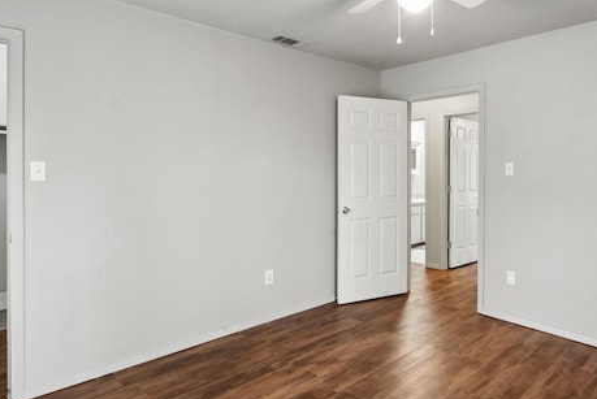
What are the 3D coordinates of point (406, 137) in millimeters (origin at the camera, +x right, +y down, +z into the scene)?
(1220, -704, 4268)

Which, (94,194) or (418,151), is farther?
(418,151)

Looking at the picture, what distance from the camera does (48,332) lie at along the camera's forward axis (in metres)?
2.64

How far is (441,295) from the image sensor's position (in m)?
4.22

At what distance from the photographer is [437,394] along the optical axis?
2.41 metres

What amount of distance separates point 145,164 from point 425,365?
246cm

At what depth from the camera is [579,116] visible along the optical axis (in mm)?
2919

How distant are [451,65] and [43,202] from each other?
3.60 m

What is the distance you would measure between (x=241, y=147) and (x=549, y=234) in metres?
2.73

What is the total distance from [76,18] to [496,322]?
404 cm

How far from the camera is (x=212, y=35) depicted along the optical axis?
3.20 m

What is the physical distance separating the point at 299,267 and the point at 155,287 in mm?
1374

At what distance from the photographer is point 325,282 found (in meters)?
4.15

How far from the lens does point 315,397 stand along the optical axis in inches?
96.8

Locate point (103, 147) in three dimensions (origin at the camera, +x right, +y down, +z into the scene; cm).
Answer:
(-131, -36, 277)

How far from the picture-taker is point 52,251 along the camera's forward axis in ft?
8.63

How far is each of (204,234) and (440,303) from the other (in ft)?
8.03

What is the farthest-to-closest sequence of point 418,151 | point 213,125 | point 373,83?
point 418,151 → point 373,83 → point 213,125

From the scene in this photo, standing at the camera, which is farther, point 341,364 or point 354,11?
point 341,364

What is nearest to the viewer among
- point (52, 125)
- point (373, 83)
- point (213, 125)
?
point (52, 125)

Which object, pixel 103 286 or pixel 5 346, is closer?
pixel 103 286

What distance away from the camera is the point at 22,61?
2.46 m

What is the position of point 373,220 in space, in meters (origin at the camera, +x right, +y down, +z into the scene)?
(0.82, 0.22, 4.16)
